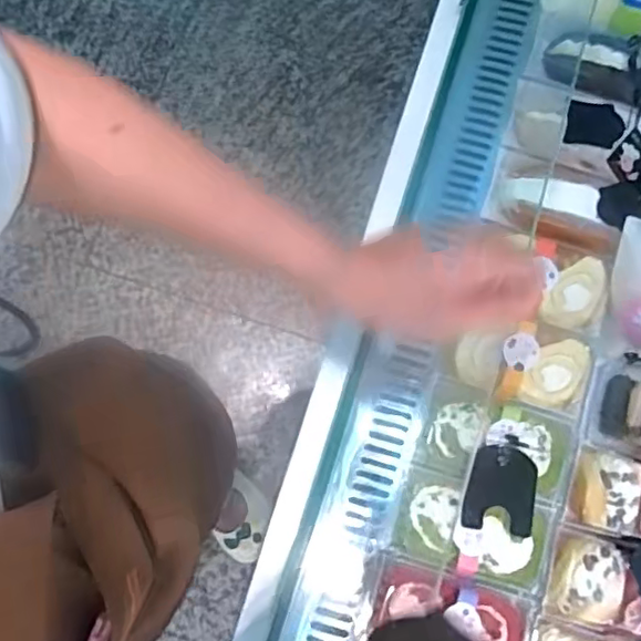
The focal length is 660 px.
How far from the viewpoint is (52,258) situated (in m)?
1.433

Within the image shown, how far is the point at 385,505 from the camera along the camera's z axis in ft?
2.237

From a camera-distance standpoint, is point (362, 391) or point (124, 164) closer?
point (124, 164)

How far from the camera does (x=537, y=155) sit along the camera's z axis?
2.382ft

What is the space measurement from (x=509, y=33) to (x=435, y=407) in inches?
18.67

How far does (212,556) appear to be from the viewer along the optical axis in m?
1.289

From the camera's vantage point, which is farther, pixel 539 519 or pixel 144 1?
pixel 144 1

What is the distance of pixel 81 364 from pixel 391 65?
3.988ft

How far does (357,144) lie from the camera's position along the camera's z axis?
1.456 m

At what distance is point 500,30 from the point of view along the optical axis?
81.3cm

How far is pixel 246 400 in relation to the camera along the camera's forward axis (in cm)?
136.6

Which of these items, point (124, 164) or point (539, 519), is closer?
point (124, 164)

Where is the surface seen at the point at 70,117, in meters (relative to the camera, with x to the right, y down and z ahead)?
(-0.118, -0.096, 0.320)

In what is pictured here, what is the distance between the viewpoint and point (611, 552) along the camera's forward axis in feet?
2.053

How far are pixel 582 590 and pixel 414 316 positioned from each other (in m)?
0.392

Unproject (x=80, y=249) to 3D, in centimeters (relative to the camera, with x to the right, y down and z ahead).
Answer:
(-51.0, -15.2, 144.1)

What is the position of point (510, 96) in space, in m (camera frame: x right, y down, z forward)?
(0.226, -0.265, 0.767)

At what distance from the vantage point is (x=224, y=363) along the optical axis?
1.381m

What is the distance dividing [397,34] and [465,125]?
83.7 cm

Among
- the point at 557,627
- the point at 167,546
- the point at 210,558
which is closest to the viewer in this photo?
the point at 167,546

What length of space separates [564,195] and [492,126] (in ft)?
0.431

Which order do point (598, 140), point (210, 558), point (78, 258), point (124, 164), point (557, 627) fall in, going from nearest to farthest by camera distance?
point (124, 164)
point (557, 627)
point (598, 140)
point (210, 558)
point (78, 258)

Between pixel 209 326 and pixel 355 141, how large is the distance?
516 mm
